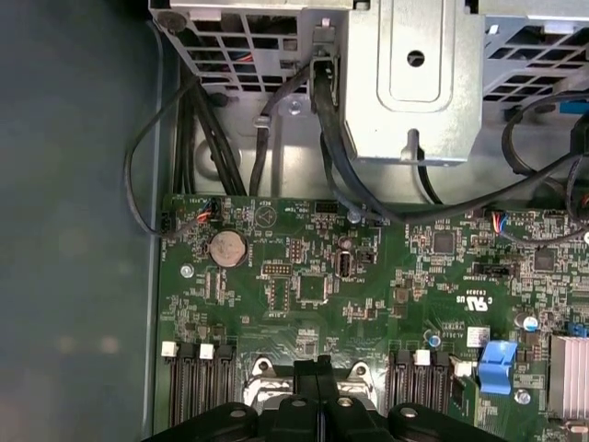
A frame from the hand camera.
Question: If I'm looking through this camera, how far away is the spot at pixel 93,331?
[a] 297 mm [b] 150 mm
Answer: b

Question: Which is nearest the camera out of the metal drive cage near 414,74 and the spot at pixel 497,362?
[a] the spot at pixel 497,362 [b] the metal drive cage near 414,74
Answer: b

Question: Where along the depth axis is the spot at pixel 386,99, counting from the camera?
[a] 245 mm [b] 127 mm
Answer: b

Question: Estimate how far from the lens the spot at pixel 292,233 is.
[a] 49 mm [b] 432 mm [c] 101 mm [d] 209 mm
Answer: d

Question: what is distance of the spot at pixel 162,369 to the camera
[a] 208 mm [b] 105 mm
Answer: a

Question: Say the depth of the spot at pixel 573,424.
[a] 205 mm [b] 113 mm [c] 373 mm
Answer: a

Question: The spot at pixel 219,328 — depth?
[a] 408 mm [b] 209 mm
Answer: b

